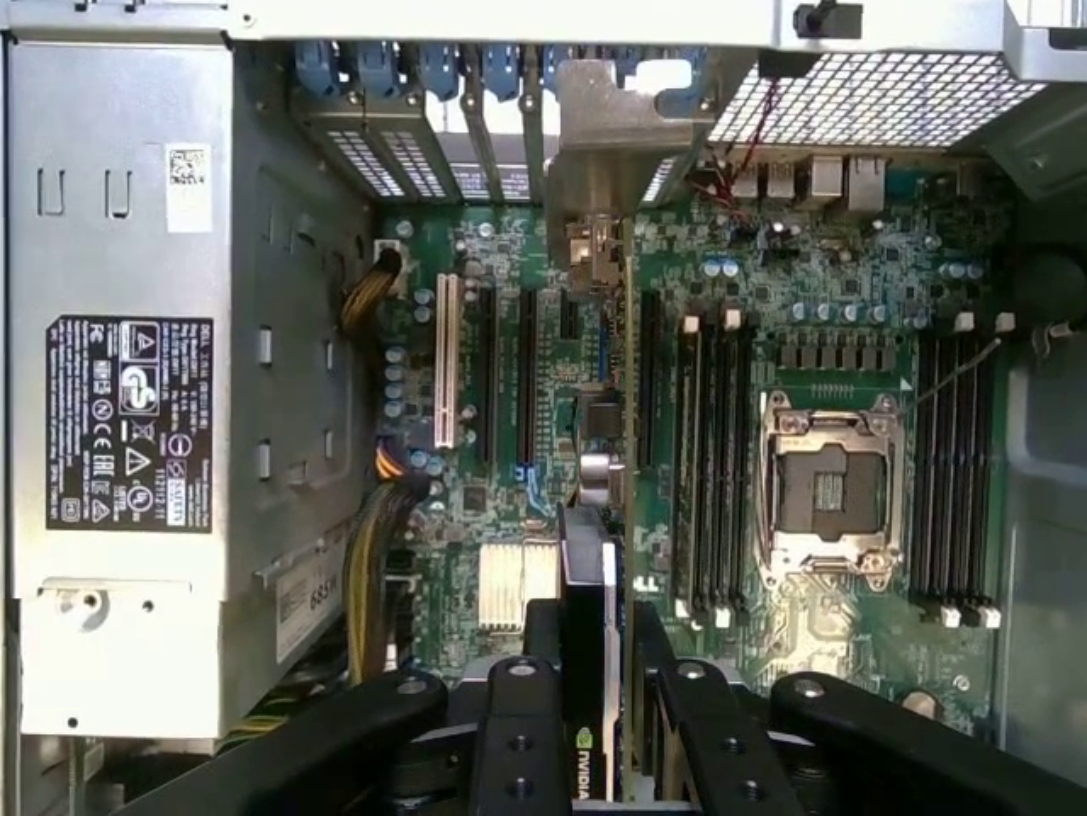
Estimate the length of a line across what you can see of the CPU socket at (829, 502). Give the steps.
Real size ≈ 8.3 cm
Edge pixels: (827, 572), (833, 410)
Size in pixels = √((833 − 827)² + (572 − 410)²) = 162 px
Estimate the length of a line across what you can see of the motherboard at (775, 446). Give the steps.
Real size ≈ 31.8 cm
Edge pixels: (379, 435), (1002, 453)
Size in pixels = √((1002 − 379)² + (453 − 435)²) = 623 px
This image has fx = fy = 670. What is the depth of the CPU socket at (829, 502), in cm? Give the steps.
Distance = focal length × real size / size in pixels = 670 × 8.3 / 162 = 34.3 cm
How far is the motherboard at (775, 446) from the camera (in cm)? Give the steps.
Distance = focal length × real size / size in pixels = 670 × 31.8 / 623 = 34.2 cm
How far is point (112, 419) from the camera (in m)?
0.199
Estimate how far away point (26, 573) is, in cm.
20.1
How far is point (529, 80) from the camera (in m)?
0.222
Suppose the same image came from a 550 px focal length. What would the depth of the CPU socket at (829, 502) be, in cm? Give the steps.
Distance = focal length × real size / size in pixels = 550 × 8.3 / 162 = 28.2 cm
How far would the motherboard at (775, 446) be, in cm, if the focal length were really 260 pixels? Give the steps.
Distance = focal length × real size / size in pixels = 260 × 31.8 / 623 = 13.3 cm
